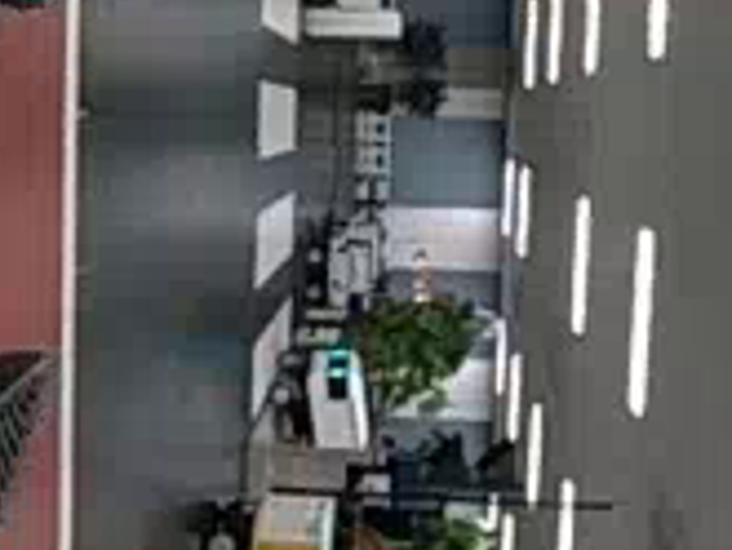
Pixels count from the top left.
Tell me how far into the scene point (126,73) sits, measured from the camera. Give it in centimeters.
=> about 365.7 cm
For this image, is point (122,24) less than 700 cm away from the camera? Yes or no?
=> yes
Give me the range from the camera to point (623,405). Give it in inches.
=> about 279.4 in
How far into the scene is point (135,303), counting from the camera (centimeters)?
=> about 401.2 cm
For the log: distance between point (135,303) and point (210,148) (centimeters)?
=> about 143.4 cm
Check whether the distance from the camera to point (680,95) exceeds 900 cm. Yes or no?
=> no
